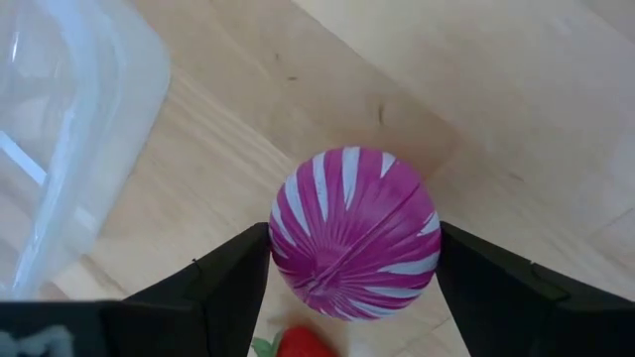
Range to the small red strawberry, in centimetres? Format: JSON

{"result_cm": 14.4}

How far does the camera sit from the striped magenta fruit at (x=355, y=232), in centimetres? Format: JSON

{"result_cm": 8.7}

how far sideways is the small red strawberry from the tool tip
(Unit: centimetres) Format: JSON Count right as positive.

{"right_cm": -1.9}

